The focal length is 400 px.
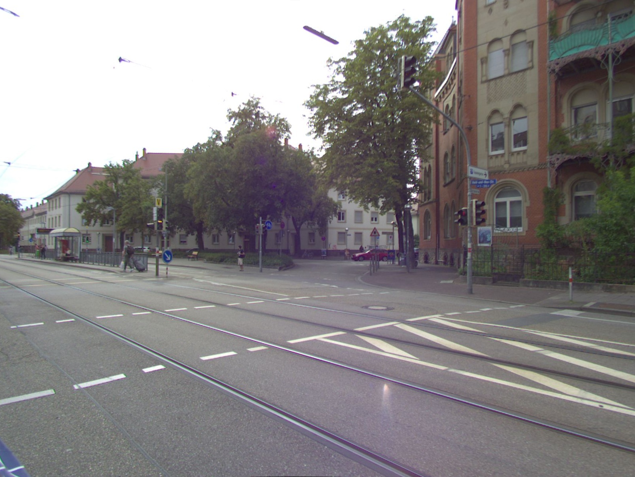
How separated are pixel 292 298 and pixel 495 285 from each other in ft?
27.5

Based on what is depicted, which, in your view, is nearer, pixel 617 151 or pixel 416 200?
pixel 617 151

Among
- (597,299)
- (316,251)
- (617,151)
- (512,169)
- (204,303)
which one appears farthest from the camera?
(316,251)

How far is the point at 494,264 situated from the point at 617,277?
4.63 metres

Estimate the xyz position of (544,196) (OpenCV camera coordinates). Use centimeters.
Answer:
(988, -177, 1785)

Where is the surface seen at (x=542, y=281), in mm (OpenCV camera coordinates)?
(7755, 1442, 14109)

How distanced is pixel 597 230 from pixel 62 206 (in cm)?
7130

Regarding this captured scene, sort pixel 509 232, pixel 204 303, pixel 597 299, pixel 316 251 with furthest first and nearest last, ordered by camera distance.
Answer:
pixel 316 251 → pixel 509 232 → pixel 597 299 → pixel 204 303

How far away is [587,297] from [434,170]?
22.1 meters

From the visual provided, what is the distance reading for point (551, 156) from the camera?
17.6 m

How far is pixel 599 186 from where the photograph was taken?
18217 millimetres

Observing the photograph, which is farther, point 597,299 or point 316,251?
point 316,251

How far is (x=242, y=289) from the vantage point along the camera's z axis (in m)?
13.8

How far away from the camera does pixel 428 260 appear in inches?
1356

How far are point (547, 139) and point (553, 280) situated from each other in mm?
7154

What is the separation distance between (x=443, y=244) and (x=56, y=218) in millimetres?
65347

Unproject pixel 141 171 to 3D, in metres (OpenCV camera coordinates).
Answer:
(-29.32, -10.82, 64.49)

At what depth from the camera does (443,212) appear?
104 feet

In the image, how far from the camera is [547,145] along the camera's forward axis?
761 inches

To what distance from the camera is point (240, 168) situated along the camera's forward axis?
1158 inches

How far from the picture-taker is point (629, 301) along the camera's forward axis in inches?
441

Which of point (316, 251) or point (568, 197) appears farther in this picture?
point (316, 251)

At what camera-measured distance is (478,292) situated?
45.2 ft
